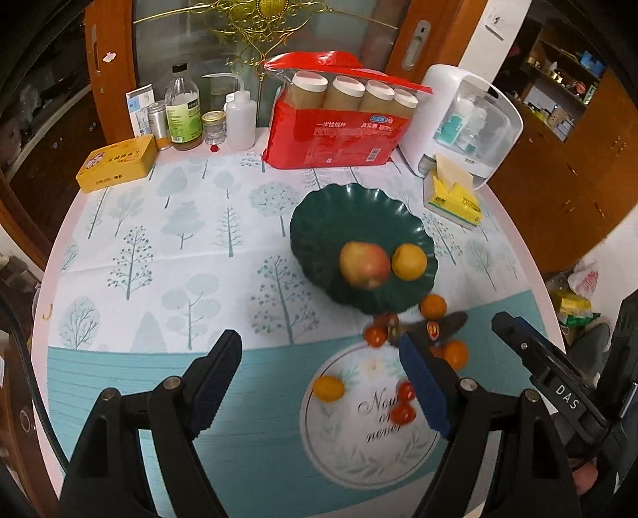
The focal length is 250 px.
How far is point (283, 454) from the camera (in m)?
0.22
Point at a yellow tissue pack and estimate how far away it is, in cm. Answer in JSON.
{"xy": [454, 199], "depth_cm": 43.3}
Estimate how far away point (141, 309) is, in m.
0.26
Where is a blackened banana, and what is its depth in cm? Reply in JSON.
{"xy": [450, 322], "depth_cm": 30.5}
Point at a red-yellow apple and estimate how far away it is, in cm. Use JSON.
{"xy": [365, 265], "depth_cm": 29.1}
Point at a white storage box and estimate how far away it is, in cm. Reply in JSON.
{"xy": [470, 119], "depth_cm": 43.2}
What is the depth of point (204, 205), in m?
0.36
